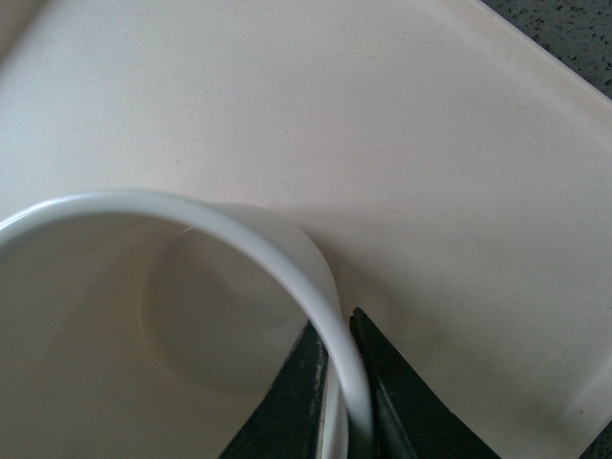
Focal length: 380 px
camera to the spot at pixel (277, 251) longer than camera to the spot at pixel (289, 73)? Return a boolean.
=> false
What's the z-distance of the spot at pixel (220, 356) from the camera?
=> 15.8 cm.
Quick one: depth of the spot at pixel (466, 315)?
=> It's 15.5 cm away.
